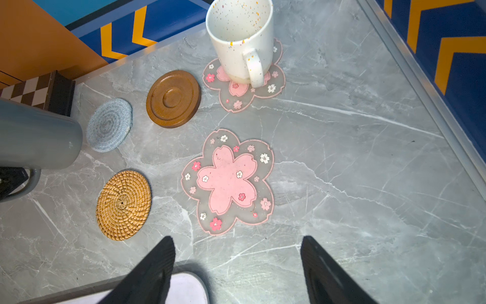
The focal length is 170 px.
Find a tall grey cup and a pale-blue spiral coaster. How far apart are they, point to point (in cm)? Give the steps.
Tall grey cup: at (36, 136), depth ≈ 21.6 cm
Pale-blue spiral coaster: at (109, 125), depth ≈ 34.2 cm
Offset in the image plane ≈ 3.0 cm
Depth offset = 34.2 - 21.6 = 12.6 cm
Distance = √(offset in the image plane² + depth offset²) = √(3.0² + 12.6²) = 13.0 cm
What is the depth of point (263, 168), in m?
0.262
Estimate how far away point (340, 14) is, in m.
0.301
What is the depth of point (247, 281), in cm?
23.1
